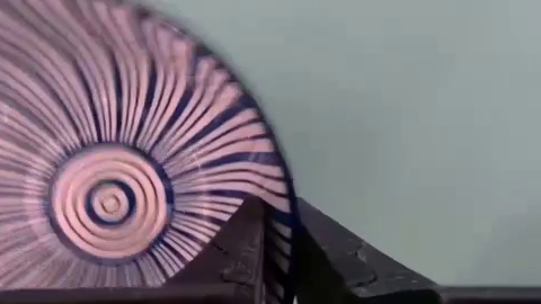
the surface at [269, 217] distance from the surface at [126, 170]	61mm.
the small round blue-striped bowl at [81, 159] camera distance	127mm.
distance from the small round blue-striped bowl at [81, 159] to the surface at [283, 226]	79mm.
depth reading for the surface at [35, 241]	125mm.
point-to-point distance the surface at [266, 73]–the surface at [469, 79]	92mm.
